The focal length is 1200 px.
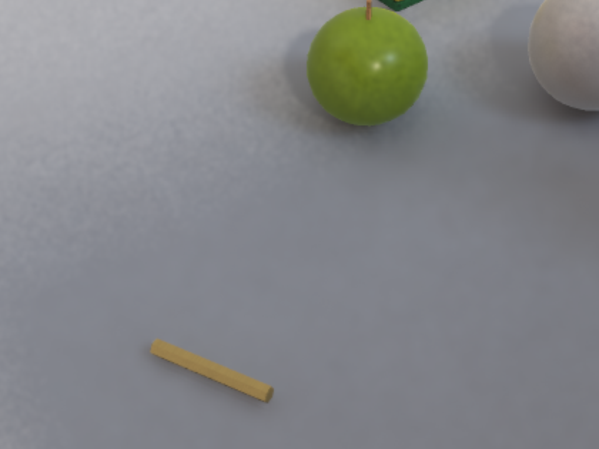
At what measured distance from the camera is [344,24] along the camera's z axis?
58.3cm

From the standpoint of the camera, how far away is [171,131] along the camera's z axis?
0.61 meters

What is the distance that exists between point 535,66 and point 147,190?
200 mm

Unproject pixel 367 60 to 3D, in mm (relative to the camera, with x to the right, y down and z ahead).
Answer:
(32, -78, 573)

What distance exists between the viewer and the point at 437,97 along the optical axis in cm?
62.9

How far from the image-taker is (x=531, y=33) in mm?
601

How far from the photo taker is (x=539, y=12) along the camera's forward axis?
598mm

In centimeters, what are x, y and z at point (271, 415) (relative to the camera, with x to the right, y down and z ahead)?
(-1.1, 7.5, 47.5)

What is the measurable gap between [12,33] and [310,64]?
0.19 meters

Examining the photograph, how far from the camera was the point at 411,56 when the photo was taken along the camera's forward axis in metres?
0.58

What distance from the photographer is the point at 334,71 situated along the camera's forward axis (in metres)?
0.58

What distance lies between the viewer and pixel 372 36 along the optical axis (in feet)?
1.89
